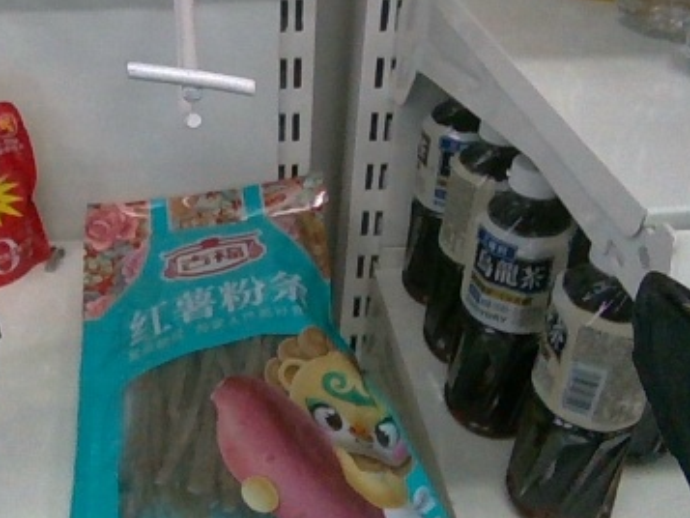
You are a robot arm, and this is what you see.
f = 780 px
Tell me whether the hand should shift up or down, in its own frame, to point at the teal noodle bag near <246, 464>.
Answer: Down.
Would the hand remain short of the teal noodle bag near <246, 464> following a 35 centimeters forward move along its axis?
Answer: No.
